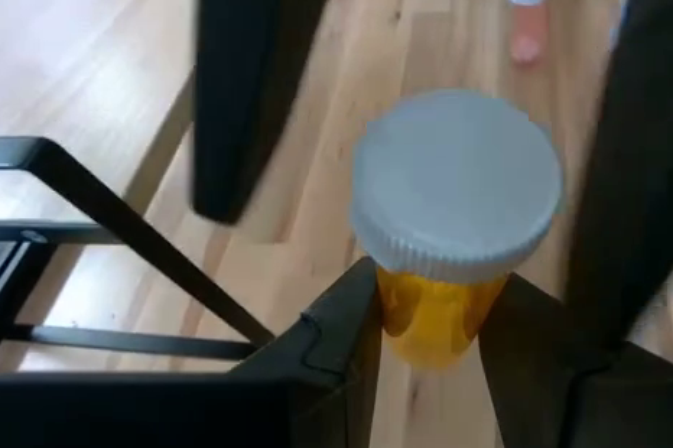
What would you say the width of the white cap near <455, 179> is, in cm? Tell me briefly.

Edge to edge, the white cap near <455, 179> spans 2.7 centimeters.

